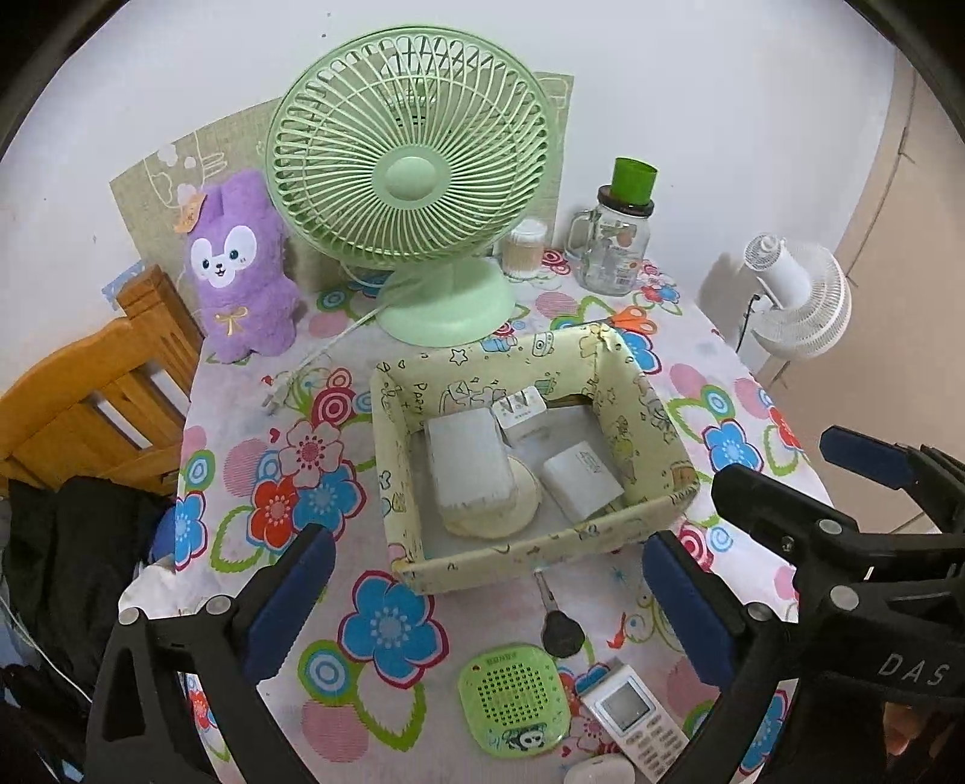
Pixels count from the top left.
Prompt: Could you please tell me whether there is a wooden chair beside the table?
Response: Yes, there is a wooden chair beside the table.

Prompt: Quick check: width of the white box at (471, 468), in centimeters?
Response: 5.7 cm

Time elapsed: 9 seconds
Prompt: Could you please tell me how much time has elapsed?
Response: The time elapsed is 9 seconds.

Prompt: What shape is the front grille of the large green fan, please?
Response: Round

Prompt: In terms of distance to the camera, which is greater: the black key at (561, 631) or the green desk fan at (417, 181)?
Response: the black key

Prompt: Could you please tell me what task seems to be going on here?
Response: Sorting small items on a table

